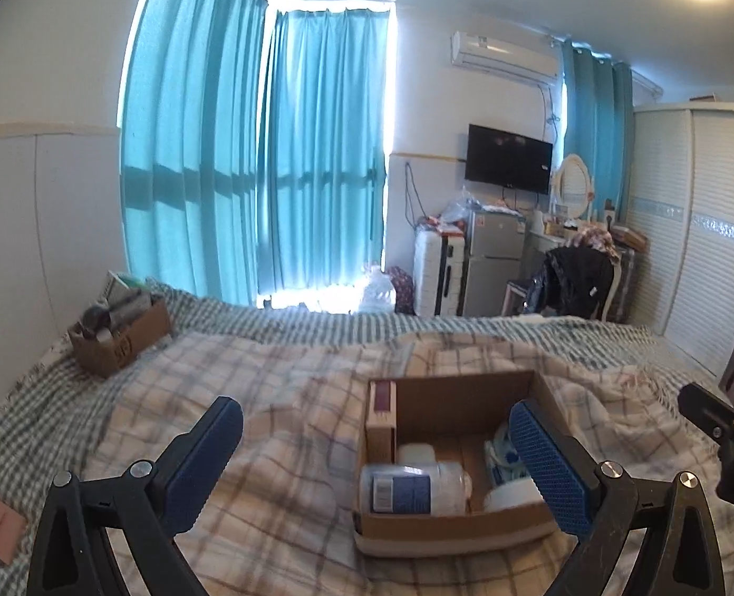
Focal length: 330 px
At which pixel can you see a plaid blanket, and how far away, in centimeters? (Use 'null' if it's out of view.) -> x=282, y=500, 28 centimetres
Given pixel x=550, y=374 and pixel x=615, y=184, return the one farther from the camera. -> pixel x=615, y=184
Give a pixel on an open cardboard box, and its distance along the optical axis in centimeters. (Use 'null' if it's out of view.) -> x=459, y=524, 21 centimetres
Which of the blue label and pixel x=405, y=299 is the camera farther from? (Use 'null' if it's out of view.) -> pixel x=405, y=299
